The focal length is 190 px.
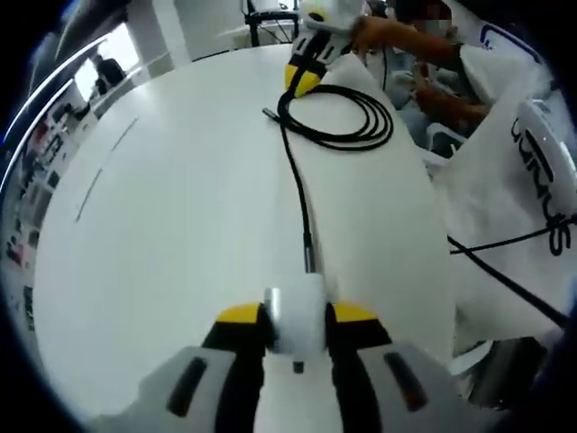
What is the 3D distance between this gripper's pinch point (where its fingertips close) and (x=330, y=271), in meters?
0.034

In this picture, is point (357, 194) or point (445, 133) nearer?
point (357, 194)

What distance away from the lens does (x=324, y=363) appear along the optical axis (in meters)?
0.104

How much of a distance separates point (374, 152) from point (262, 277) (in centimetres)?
17.1

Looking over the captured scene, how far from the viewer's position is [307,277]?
0.102m

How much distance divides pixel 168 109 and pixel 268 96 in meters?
0.232

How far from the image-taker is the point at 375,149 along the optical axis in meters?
0.190

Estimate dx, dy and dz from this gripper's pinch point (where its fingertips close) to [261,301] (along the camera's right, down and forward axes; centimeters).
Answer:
(-2.0, 1.3, 0.5)

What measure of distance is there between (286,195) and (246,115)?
6.04 inches

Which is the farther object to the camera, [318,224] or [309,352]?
[318,224]

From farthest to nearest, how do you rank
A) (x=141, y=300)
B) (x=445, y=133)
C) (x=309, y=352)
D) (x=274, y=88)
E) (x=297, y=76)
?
(x=445, y=133) > (x=274, y=88) > (x=297, y=76) > (x=141, y=300) > (x=309, y=352)

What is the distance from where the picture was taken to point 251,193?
0.172 metres

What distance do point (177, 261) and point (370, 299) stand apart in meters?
0.166

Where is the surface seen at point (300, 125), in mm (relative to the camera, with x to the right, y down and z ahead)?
(10, -107, 207)

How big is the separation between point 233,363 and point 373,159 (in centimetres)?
20.5

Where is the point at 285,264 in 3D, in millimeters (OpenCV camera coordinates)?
(-5, 37, 141)

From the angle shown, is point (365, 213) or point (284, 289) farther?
point (365, 213)

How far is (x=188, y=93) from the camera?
31.6cm

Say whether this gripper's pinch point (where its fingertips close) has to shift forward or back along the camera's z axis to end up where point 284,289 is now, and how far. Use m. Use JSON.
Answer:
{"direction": "back", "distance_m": 0.025}

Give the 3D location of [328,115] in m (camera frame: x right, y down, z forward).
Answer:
(0.048, -0.134, 0.223)

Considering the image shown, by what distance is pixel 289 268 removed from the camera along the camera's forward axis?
139 millimetres

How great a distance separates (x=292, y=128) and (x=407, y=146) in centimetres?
14.4

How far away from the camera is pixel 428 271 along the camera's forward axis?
0.414ft

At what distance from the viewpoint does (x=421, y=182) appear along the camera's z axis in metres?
0.167

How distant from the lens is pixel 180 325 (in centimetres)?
11.9

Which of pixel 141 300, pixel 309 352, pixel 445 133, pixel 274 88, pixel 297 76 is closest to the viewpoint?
pixel 309 352

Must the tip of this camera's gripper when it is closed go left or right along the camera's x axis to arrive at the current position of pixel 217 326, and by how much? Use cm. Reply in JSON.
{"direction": "left", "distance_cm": 3.2}
